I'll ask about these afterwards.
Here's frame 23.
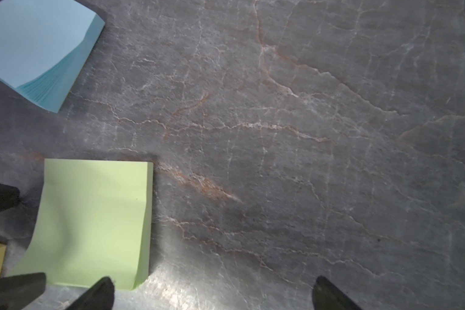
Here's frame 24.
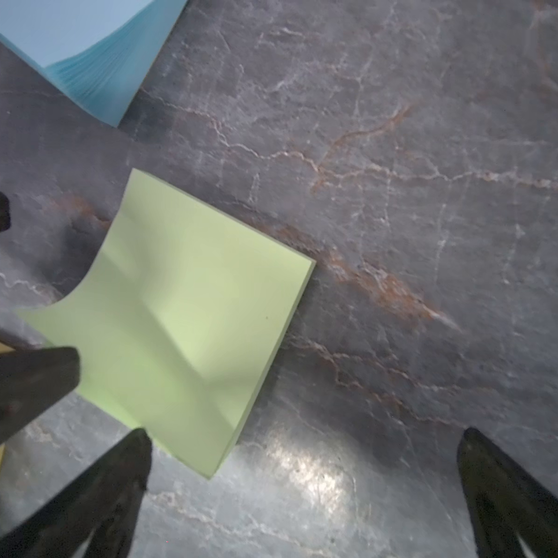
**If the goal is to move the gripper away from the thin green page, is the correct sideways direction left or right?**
Right.

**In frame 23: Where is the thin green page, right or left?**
Left.

